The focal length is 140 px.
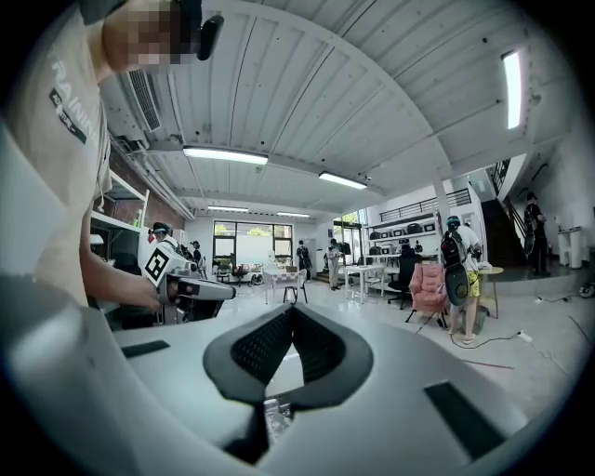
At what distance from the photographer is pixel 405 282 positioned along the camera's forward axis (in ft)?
8.063

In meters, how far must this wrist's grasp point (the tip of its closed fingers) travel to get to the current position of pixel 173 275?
0.253

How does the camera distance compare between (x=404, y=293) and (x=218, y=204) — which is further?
(x=218, y=204)

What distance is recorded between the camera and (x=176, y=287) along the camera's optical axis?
0.693ft

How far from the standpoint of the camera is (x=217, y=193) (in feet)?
11.582

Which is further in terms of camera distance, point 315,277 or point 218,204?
point 315,277

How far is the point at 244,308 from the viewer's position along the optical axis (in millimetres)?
2805

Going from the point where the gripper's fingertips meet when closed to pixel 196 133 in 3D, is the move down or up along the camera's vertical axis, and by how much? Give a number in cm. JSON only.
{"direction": "up", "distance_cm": 157.6}

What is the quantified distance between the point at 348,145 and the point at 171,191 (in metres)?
3.768

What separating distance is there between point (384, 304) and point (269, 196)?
13.313 ft

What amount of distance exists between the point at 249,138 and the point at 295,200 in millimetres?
2649

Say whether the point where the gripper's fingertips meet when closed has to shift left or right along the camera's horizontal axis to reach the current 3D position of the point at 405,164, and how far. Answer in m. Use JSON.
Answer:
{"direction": "right", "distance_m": 2.245}

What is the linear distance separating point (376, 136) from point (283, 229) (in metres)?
3.952

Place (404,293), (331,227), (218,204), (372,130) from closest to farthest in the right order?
(372,130)
(404,293)
(218,204)
(331,227)

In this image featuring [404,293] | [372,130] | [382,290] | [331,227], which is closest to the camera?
[372,130]

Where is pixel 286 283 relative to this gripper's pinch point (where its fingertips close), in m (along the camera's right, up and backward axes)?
(-0.198, -0.845, -2.484)

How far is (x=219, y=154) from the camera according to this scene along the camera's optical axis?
1.640 metres

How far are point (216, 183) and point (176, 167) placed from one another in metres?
1.027

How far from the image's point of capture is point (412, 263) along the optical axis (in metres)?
2.406

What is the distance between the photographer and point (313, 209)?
15.016 ft

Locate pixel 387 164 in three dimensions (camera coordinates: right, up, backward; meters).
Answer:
(1.589, 1.276, -2.089)

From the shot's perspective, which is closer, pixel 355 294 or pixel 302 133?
pixel 302 133

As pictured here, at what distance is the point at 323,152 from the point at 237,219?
3791 millimetres

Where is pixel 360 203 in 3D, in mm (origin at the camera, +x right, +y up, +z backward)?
(2135, 1119, -4495)

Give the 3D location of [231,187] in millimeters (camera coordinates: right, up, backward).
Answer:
(-1711, 1269, -3368)

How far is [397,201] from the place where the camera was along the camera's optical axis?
6.964m

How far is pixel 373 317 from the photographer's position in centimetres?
205.1
